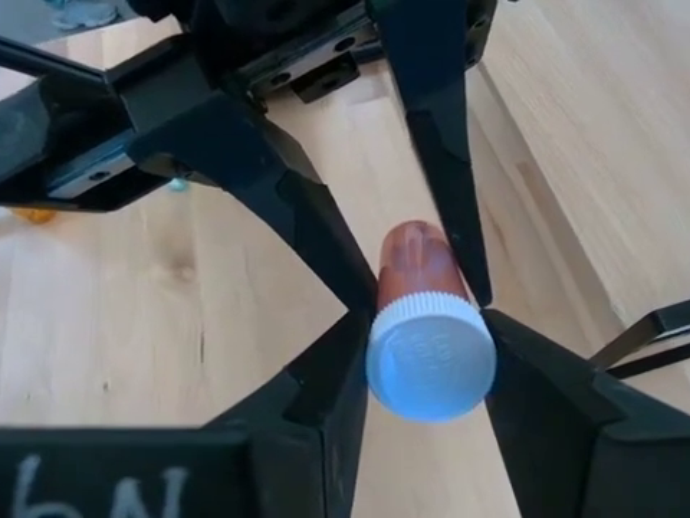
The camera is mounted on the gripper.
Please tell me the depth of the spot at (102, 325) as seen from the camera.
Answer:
17.7 inches.
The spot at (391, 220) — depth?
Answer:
17.7 inches.
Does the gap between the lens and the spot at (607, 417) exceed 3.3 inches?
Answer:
Nope.
